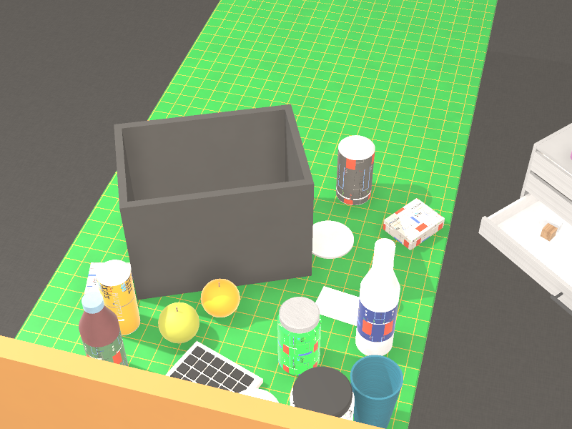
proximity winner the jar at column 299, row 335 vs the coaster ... The jar.
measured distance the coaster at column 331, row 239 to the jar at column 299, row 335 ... 0.3 meters.
